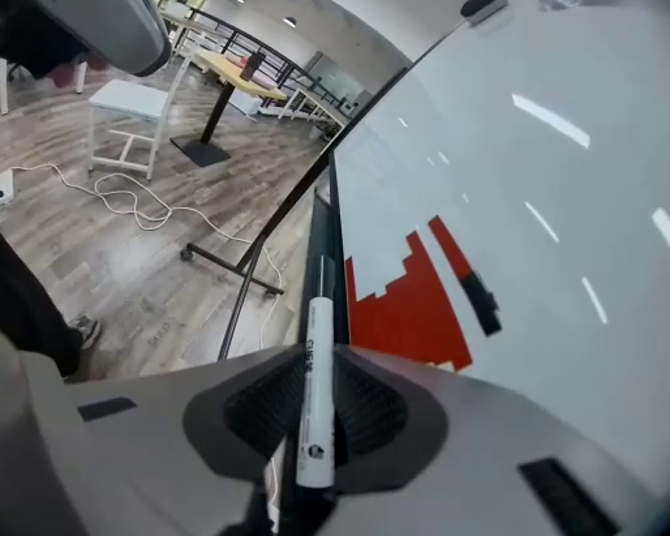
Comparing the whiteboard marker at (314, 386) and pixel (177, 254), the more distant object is pixel (177, 254).
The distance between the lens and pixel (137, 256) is twenty-seven inches.
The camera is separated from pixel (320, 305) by five inches.
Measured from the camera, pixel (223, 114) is seventy inches away.
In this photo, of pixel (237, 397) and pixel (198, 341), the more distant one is pixel (198, 341).
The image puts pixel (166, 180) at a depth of thirty-seven inches.
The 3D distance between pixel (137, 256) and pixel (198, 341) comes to twenty inches.
